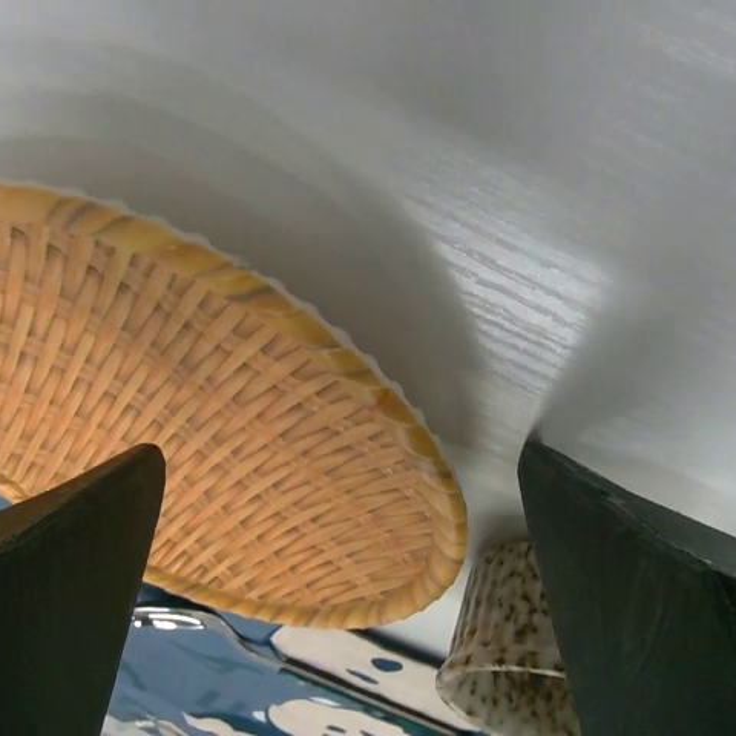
Input: Would the blue cartoon-print cloth placemat located at 187,683 appear on the left or right if this photo were shown mirrored?
Output: Right
Input: From the middle of the image, which direction, left or right, should a sideways sweep go so that it meets the blue cartoon-print cloth placemat located at 187,683 on its way to the border?
Output: Left
Input: Compared with panning left, does panning the camera right carry more or less chance of the wicker coaster located at 54,330 blocking the middle of the view?
Output: Less
